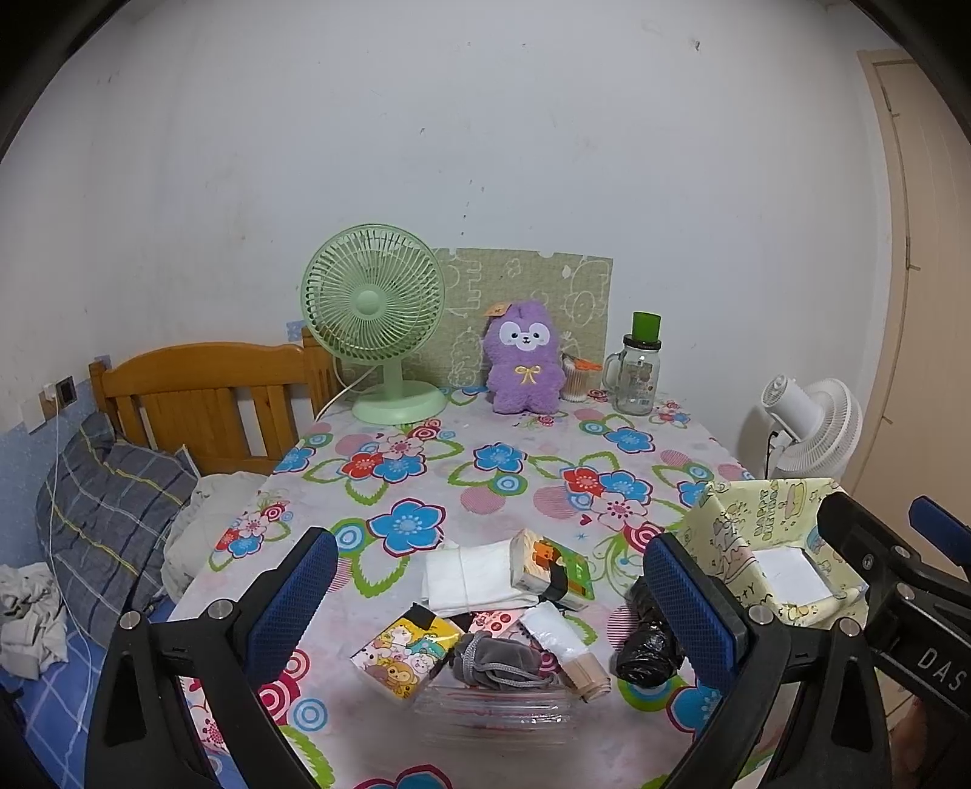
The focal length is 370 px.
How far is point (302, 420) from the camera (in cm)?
79.7
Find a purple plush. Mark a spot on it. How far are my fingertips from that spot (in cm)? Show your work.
Where the fingertips would meet: at (488, 521), depth ≈ 13.1 cm
Purple plush: at (524, 357), depth ≈ 64.1 cm
Forward = object depth − fingertip depth = 64.1 − 13.1 = 51.0 cm
Right of the fingertips ≈ 6.0 cm
Down from the fingertips ≈ -15.0 cm
Straight-line distance = √(forward² + right² + down²) = √(51.0² + 6.0² + (-15.0)²) = 53.5 cm
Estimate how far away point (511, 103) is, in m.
0.534
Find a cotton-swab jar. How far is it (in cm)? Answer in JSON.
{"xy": [577, 382], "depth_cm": 70.2}
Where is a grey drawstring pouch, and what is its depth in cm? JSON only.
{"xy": [499, 657], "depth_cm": 20.4}
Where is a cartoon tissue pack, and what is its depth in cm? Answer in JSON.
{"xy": [405, 656], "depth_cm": 22.1}
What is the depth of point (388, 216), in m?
0.631
